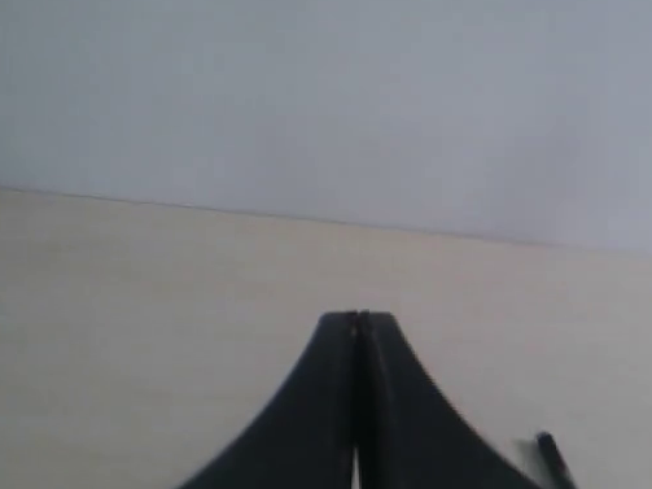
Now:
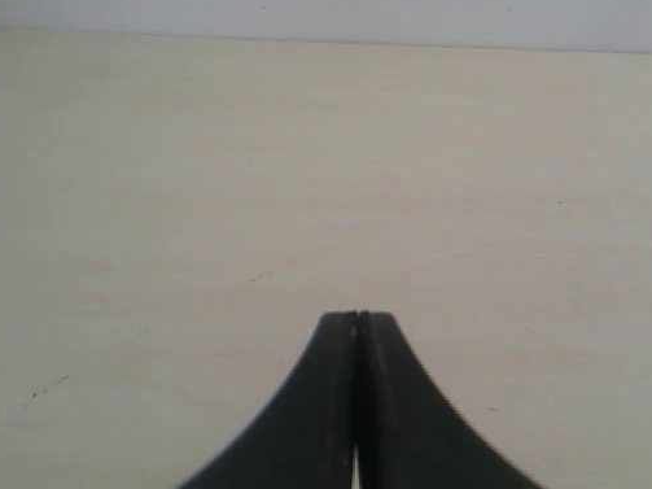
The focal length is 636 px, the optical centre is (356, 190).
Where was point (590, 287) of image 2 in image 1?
hidden
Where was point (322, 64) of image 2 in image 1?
[284, 251]
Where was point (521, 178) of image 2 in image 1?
hidden
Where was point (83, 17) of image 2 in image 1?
[92, 193]
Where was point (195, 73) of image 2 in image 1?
[181, 255]
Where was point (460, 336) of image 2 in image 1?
out of view
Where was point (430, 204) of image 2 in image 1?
hidden
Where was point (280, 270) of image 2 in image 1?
hidden
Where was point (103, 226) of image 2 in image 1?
[107, 417]
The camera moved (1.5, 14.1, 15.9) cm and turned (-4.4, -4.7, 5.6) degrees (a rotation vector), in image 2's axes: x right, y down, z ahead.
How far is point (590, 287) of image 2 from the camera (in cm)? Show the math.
Same point in image 1: hidden, so can't triangulate
Estimated depth ≈ 38.1 cm
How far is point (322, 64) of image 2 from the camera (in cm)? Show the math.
Same point in image 1: (284, 251)
Lens distortion: small
Without the rotation = (284, 251) rotated by (4.4, 4.7, -5.6) degrees = (340, 206)
Parallax in y = 206 − 64 = 142 px
Pixels from centre = 206 − 190 = 16 px
Depth = (focal length × move down − pixels from centre × move ahead) ÷ parallax = (636 × 14.1 − 16 × 15.9) ÷ 142 = (8967.6 − 254.4) ÷ 142 = 8713.2 ÷ 142 = 61.4 cm
